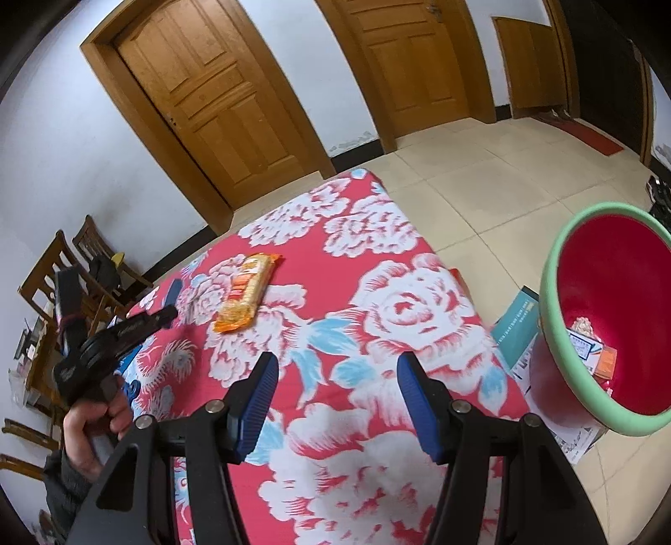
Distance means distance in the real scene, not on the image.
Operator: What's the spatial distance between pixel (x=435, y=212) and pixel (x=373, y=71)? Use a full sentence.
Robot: A string stretched from pixel (x=435, y=212) to pixel (x=373, y=71) would measure 115.3 cm.
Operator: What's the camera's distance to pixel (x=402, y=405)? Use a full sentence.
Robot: The distance between the lens and pixel (x=402, y=405) is 15.0 cm.
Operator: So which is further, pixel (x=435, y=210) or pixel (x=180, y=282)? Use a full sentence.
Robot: Of pixel (x=435, y=210) and pixel (x=180, y=282), the one farther from the camera is pixel (x=435, y=210).
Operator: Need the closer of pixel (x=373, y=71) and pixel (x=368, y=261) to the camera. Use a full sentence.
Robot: Out of pixel (x=373, y=71) and pixel (x=368, y=261), closest to the camera is pixel (x=368, y=261).
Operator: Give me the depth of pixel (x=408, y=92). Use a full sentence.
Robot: The camera sees pixel (x=408, y=92) at a depth of 137.1 cm.
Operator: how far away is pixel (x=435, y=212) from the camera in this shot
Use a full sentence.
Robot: The depth of pixel (x=435, y=212) is 104.0 cm.
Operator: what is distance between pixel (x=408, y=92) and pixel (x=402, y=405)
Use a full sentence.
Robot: The distance of pixel (x=408, y=92) from pixel (x=402, y=405) is about 197.7 cm.
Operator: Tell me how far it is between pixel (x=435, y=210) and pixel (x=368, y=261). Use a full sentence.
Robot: The 3D distance between pixel (x=435, y=210) and pixel (x=368, y=261) comes to 96.5 cm.
